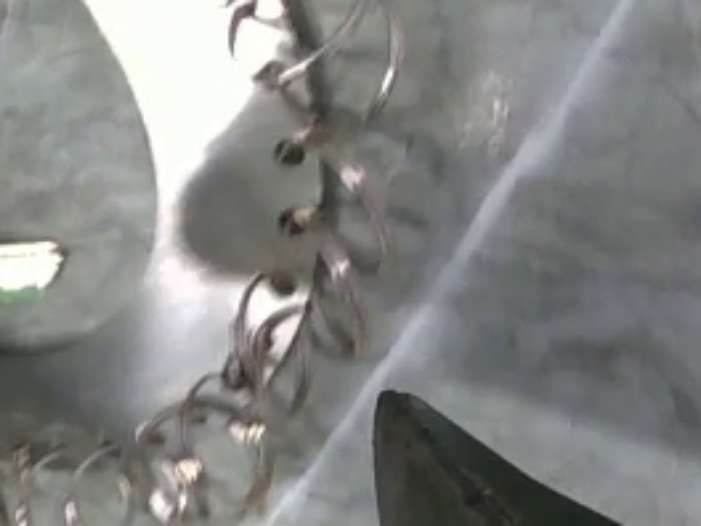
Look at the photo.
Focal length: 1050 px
**Given the point at (519, 498) and the point at (189, 232), return the one closer to the camera.
1: the point at (189, 232)
2: the point at (519, 498)**
2

**depth check: the point at (65, 309) beyond the point at (596, 410)?
1: No
2: Yes**
2

**Kindly provide the distance between the point at (189, 232) and the point at (596, 410).
1: 3.9 cm
2: 11.6 cm
3: 6.7 cm
4: 20.2 cm**
3

**Between the point at (65, 309) and the point at (519, 498), what's the distance?
1: 5.9 cm
2: 3.2 cm
3: 1.8 cm
4: 10.7 cm**
4

**Give me the depth of the point at (338, 213).
1: 22.2 cm
2: 31.4 cm
3: 11.1 cm
4: 15.7 cm**
4

